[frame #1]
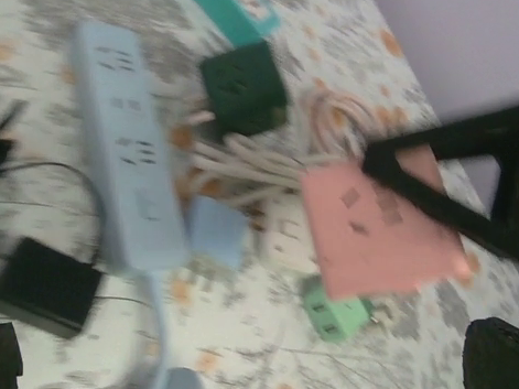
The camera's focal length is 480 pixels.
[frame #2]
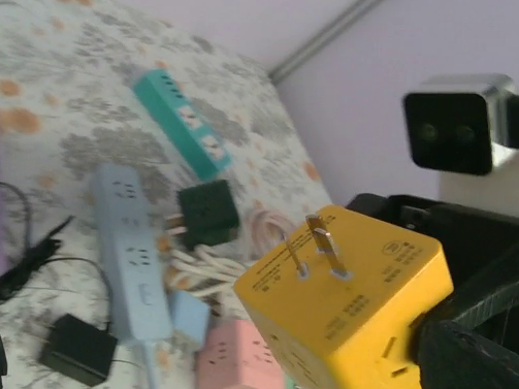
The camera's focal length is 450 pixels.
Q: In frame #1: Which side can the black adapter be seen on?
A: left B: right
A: A
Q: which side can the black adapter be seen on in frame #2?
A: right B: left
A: B
